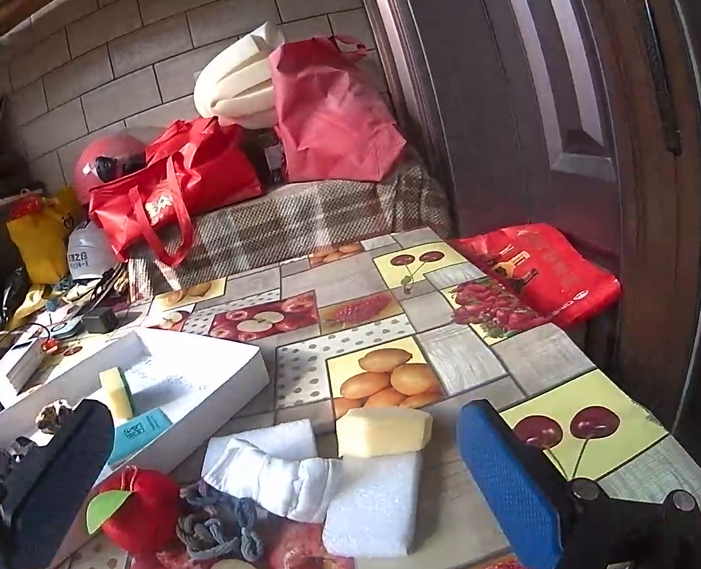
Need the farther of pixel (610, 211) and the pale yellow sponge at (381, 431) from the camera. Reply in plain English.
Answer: Measured from the camera, the farther of pixel (610, 211) and the pale yellow sponge at (381, 431) is pixel (610, 211).
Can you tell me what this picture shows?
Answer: A two-jawed gripper reaches over a table with a fruit-patterned cover holding a white box and small objects, with red bags and a dark door behind it.
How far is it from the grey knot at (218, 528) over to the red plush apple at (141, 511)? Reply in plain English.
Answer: The 3D distance between the grey knot at (218, 528) and the red plush apple at (141, 511) comes to 54 millimetres.
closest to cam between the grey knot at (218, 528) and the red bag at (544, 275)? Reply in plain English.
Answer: In this photo, of the grey knot at (218, 528) and the red bag at (544, 275), the one closer to the camera is the grey knot.
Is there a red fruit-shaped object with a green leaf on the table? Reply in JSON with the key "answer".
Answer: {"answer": "yes"}
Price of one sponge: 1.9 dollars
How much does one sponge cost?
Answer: 1.9 dollars
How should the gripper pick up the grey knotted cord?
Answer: Pinch it gently around the middle
